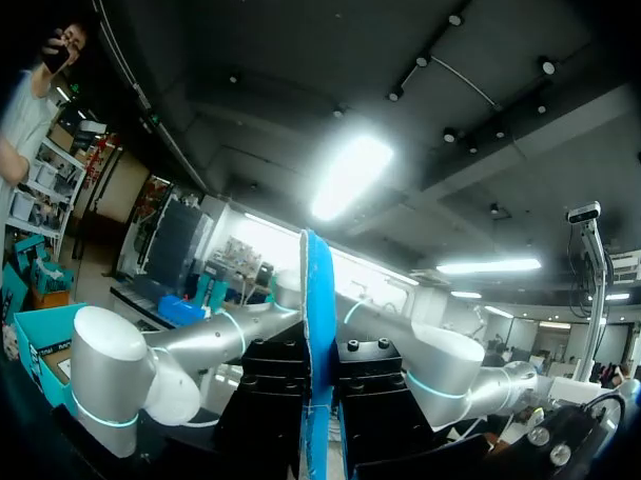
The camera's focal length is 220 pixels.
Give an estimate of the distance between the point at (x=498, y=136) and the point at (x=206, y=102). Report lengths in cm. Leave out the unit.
376

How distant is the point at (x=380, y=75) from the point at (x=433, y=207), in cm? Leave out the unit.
214

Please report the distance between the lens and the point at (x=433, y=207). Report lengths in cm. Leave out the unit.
308

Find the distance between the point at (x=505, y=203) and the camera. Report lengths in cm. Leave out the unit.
258

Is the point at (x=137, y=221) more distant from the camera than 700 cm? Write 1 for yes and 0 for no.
0

